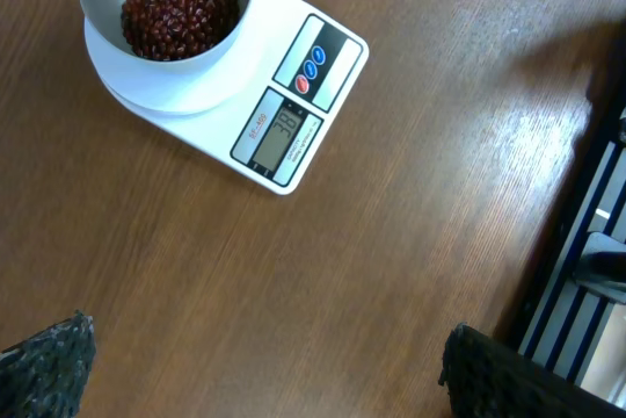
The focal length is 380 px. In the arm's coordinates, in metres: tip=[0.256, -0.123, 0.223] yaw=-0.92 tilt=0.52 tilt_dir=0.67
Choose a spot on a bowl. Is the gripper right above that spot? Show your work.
Bowl: pixel (110, 23)
Going straight down, the gripper lands at: (276, 265)
Gap right in the image ≈ -0.124 m
Gap up in the image ≈ 0.182 m
Image right, in the arm's axes = (cos(yaw), sin(yaw)) = (cos(-0.92), sin(-0.92)) = (0.606, -0.796)
Image up, in the arm's axes = (-sin(yaw), cos(yaw)) = (0.796, 0.606)
Move = gap right × image right + gap up × image up = -0.124 × (0.606, -0.796) + 0.182 × (0.796, 0.606) = (0.070, 0.209) m
New position = tip + move = (0.256, -0.123) + (0.070, 0.209) = (0.326, 0.086) m
Length of the move = √(0.070² + 0.209²) = 0.220 m
Lined up (within 0.02 m)? 0.220 ≥ 0.02, so no
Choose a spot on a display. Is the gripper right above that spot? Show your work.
Display: pixel (286, 123)
Going straight down, the gripper lands at: (276, 265)
Gap right in the image ≈ 0.007 m
Gap up in the image ≈ 0.120 m
Image right, in the arm's axes = (cos(yaw), sin(yaw)) = (cos(-0.92), sin(-0.92)) = (0.606, -0.796)
Image up, in the arm's axes = (-sin(yaw), cos(yaw)) = (0.796, 0.606)
Move = gap right × image right + gap up × image up = 0.007 × (0.606, -0.796) + 0.120 × (0.796, 0.606) = (0.100, 0.067) m
New position = tip + move = (0.256, -0.123) + (0.100, 0.067) = (0.356, -0.056) m
Length of the move = √(0.100² + 0.067²) = 0.120 m
Lined up (within 0.02 m)? 0.120 ≥ 0.02, so no
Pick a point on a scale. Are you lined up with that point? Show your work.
Scale: pixel (249, 108)
Going straight down, the gripper lands at: (276, 265)
Gap right in the image ≈ -0.023 m
Gap up in the image ≈ 0.131 m
Image right, in the arm's axes = (cos(yaw), sin(yaw)) = (cos(-0.92), sin(-0.92)) = (0.606, -0.796)
Image up, in the arm's axes = (-sin(yaw), cos(yaw)) = (0.796, 0.606)
Move = gap right × image right + gap up × image up = -0.023 × (0.606, -0.796) + 0.131 × (0.796, 0.606) = (0.090, 0.098) m
New position = tip + move = (0.256, -0.123) + (0.090, 0.098) = (0.346, -0.025) m
Length of the move = √(0.090² + 0.098²) = 0.133 m
Lined up (within 0.02 m)? 0.133 ≥ 0.02, so no
